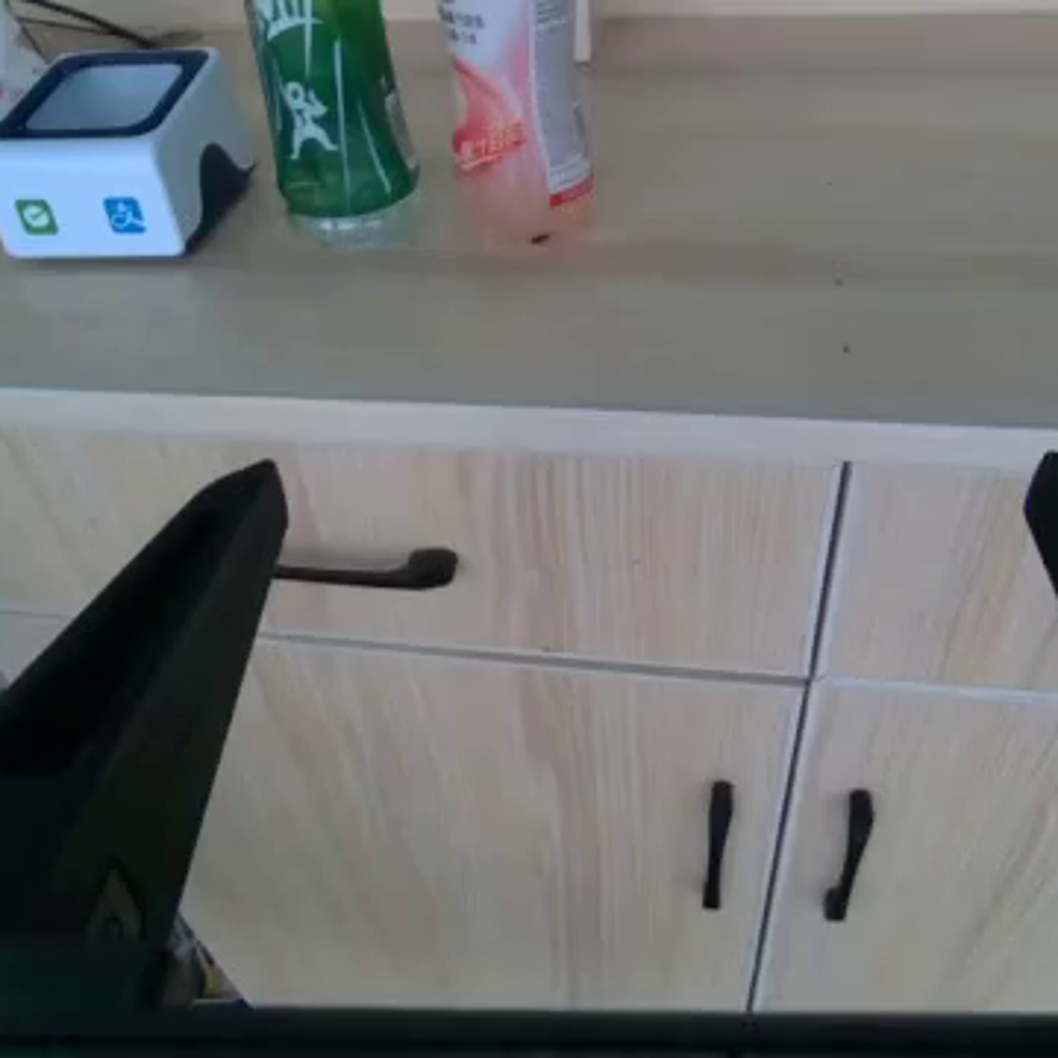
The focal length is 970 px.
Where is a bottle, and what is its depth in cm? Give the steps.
Position in the image: (521, 151)
Edges: (456, 125), (582, 112)
Size in the image = sqrt((582 - 456)^2 + (125 - 112)^2) = 127 px
Real size: about 5.6 cm
Depth = focal length * real size / size in the image = 970 * 5.6 / 127 = 42.8 cm
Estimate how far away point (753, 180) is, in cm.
50.9
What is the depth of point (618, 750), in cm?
54.7
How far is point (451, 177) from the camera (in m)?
0.53
